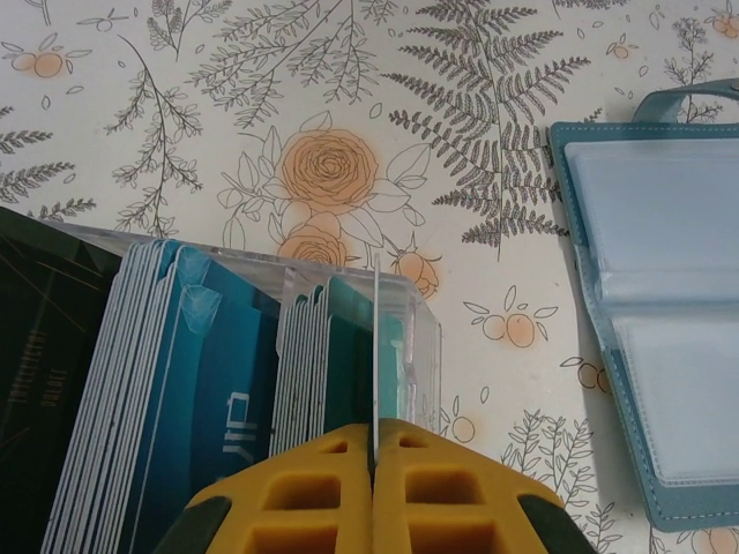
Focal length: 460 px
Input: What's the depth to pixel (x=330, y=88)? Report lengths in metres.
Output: Pixel (x=330, y=88) sits about 0.201 metres away.
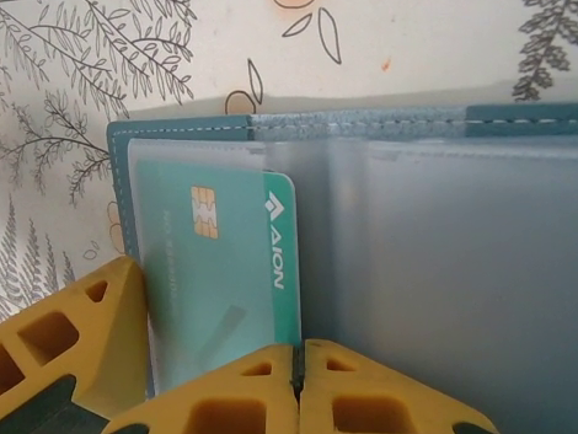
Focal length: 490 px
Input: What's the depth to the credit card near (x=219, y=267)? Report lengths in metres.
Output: The credit card near (x=219, y=267) sits about 0.108 metres away.
